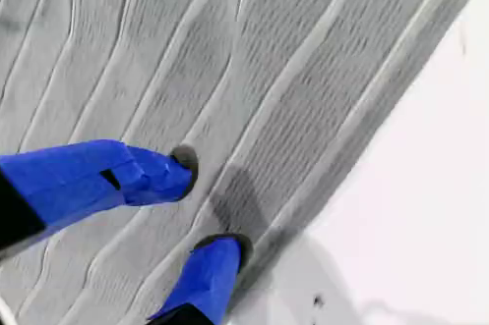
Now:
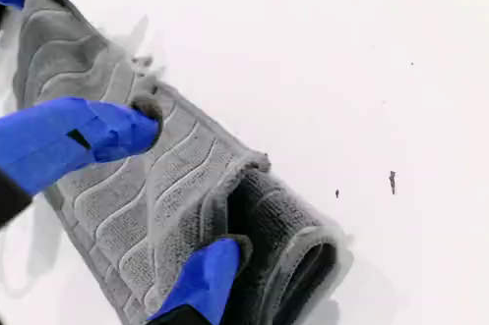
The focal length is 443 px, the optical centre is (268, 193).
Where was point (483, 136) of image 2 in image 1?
out of view
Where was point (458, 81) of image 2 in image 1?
out of view
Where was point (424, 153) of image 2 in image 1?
out of view
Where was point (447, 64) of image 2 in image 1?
out of view
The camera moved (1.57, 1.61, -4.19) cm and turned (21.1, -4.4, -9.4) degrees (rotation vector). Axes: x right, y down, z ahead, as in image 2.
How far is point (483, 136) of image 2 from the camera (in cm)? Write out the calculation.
Same point in image 1: out of view, so can't triangulate
Depth by eye ~ 15.1 cm
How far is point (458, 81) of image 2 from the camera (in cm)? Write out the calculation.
Same point in image 1: out of view, so can't triangulate
Depth by eye ~ 15.9 cm
